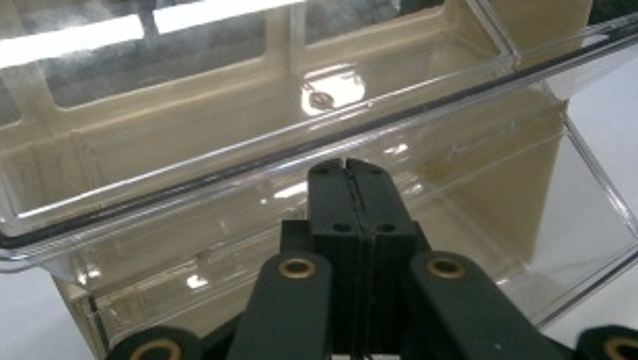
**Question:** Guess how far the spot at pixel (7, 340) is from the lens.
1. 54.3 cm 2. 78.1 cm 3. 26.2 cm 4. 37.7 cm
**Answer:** 3

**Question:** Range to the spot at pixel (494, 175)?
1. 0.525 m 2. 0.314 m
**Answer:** 2

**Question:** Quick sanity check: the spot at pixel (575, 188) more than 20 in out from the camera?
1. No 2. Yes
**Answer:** 1

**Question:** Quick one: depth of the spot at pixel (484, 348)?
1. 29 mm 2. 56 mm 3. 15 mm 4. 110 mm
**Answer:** 2

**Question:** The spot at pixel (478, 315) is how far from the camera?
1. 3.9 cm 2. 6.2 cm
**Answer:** 2

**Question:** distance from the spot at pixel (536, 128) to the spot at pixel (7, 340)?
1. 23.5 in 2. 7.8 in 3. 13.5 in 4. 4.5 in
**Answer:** 3

